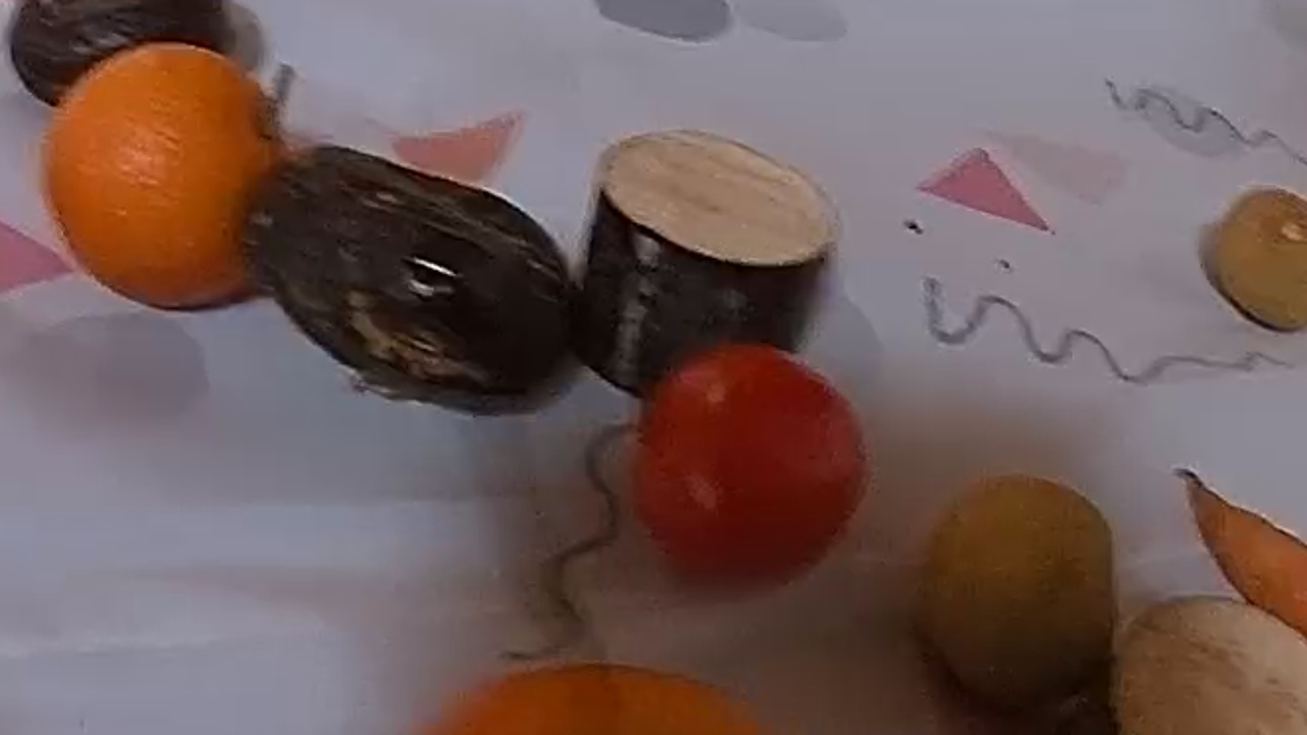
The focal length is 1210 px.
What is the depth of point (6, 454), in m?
0.153
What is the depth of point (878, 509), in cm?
16.1
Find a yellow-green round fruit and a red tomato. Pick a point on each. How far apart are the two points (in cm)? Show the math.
Yellow-green round fruit: pixel (1024, 560), depth ≈ 13.2 cm
Red tomato: pixel (750, 454), depth ≈ 14.0 cm
Gap in the image plane ≈ 3.4 cm
Depth gap = 14.0 - 13.2 = 0.8 cm
Total distance = sqrt(gap in the image plane^2 + depth gap^2) = sqrt(3.4^2 + 0.8^2) = 3.5 cm
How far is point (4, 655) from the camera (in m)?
0.132
